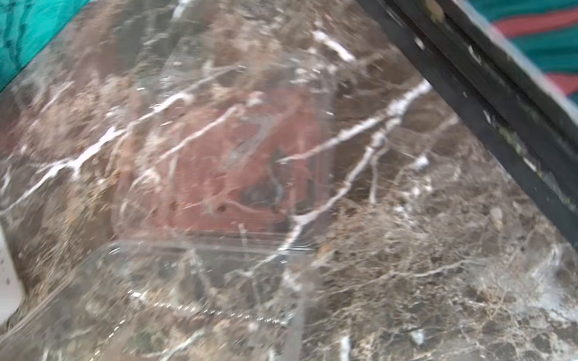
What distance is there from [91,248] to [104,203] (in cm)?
4.0

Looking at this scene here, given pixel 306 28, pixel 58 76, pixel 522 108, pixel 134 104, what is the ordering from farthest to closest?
pixel 58 76
pixel 134 104
pixel 306 28
pixel 522 108

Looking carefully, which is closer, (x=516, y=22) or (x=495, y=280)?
(x=495, y=280)

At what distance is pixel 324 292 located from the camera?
0.670 feet

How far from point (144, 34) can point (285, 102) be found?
16.5 centimetres

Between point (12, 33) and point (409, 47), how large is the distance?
0.423 m

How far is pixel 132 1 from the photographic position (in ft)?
1.046

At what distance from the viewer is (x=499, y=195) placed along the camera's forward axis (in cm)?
19.2

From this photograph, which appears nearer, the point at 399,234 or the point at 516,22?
the point at 399,234

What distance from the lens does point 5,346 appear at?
265 millimetres

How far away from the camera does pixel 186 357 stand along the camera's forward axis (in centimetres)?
21.8

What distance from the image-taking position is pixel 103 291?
0.825ft

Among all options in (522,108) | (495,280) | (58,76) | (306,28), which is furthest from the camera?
(58,76)

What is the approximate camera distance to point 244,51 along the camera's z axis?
269mm

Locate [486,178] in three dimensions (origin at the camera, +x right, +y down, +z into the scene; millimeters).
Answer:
(125, 0, 197)

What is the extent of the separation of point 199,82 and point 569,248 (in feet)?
0.933

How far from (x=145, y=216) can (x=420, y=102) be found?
23.3 cm

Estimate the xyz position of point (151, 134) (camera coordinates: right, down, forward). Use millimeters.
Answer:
(-125, -37, 275)

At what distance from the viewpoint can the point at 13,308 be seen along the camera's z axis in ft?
0.845

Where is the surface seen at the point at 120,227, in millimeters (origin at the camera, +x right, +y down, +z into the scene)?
(-150, 40, 262)

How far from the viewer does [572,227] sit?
0.585 feet

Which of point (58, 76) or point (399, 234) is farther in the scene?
point (58, 76)

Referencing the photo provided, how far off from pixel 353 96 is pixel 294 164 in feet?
0.208
